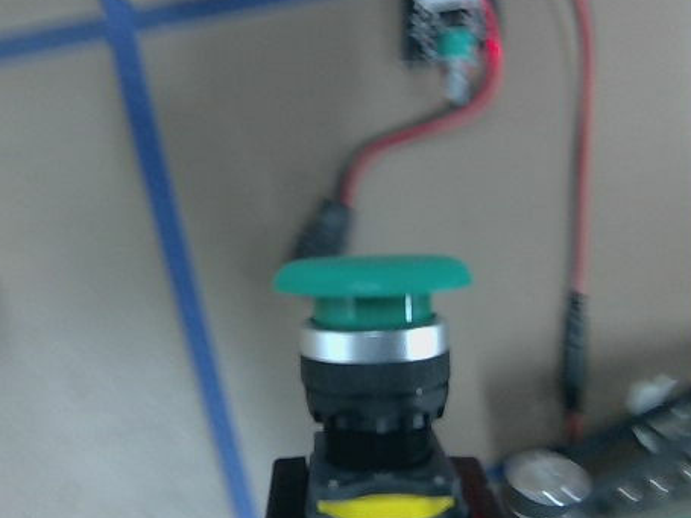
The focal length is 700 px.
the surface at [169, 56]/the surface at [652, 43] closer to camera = The surface at [169, 56]
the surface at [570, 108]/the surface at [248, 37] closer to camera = The surface at [248, 37]
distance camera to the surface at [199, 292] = 307 mm
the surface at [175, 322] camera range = 309 mm
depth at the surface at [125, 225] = 290 mm
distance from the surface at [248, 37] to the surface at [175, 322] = 126 mm
